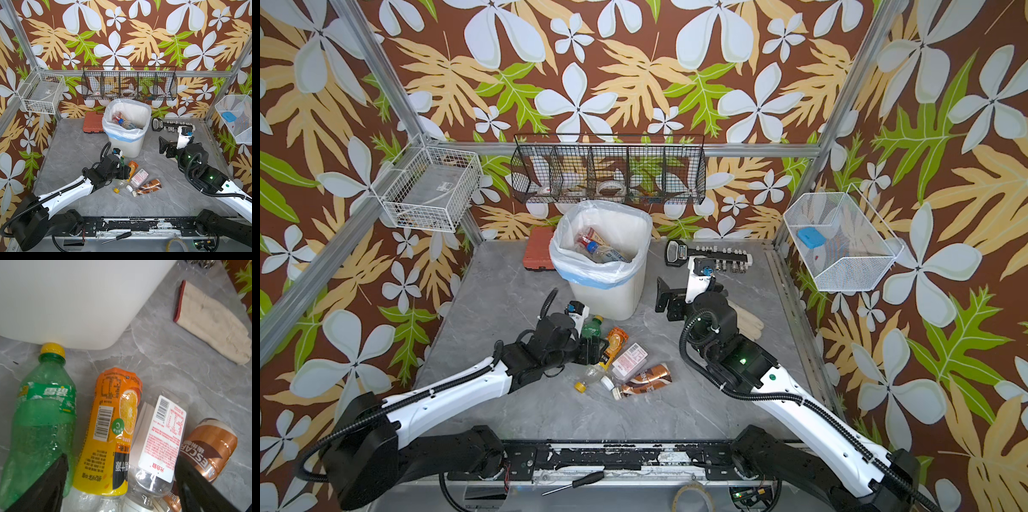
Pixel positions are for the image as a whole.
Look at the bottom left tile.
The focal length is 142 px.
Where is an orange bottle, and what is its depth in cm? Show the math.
Pixel: (111, 426)
Endpoints: (85, 437), (130, 450)
Apparent size = sqrt((130 - 85)^2 + (450 - 437)^2) = 47 px
Physical size: about 5.1 cm
Distance from the camera = focal length * physical size / apparent size = 142 * 5.1 / 47 = 15.4 cm
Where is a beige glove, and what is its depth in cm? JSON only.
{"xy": [212, 323], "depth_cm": 35.2}
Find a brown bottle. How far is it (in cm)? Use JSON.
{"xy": [210, 445], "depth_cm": 19.4}
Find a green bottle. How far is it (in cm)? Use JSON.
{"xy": [42, 417], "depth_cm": 13.2}
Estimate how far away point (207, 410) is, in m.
0.293
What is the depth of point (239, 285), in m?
0.545
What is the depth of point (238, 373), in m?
0.367
